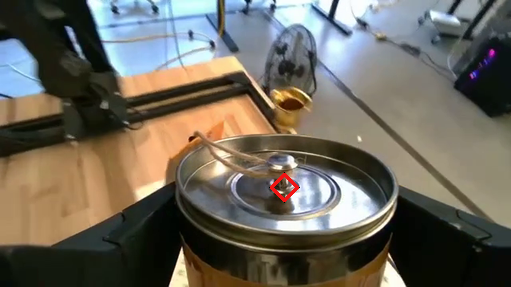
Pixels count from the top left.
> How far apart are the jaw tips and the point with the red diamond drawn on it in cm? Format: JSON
{"estimate_cm": 2.1}
